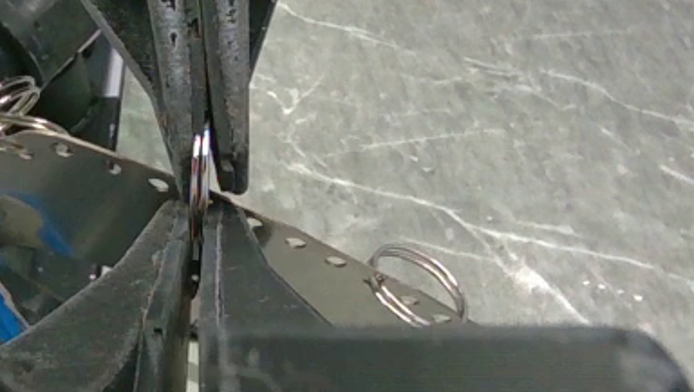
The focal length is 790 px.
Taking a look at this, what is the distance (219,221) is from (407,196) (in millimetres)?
399

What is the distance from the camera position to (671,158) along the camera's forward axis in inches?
21.98

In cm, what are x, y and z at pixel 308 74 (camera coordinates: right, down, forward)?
(-2.9, -8.9, 57.0)

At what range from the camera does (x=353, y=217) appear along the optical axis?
20.09 inches

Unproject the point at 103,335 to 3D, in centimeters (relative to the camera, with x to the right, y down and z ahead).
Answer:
(-2.6, 1.5, 8.3)

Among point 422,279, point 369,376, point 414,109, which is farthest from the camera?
point 414,109

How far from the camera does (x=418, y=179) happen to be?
531 mm

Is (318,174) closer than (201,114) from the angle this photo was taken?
No

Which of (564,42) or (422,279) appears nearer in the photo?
(422,279)

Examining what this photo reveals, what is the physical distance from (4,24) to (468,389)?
41.2cm

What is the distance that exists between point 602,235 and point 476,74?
0.471ft

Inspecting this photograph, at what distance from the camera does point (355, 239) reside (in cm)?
50.3

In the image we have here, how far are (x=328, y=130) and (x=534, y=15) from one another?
0.198 meters

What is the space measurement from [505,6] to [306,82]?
17.6 centimetres

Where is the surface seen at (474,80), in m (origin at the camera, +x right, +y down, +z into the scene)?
(0.090, -0.085, 0.580)

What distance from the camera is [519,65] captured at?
1.938 feet

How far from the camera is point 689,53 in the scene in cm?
61.2

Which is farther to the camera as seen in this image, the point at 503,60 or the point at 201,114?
the point at 503,60

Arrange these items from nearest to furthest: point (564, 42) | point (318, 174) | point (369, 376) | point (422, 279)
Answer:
point (369, 376), point (422, 279), point (318, 174), point (564, 42)

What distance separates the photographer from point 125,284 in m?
0.099

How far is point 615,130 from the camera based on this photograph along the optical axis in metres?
0.567

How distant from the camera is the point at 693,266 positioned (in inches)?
20.34

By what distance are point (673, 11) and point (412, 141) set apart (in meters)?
0.248
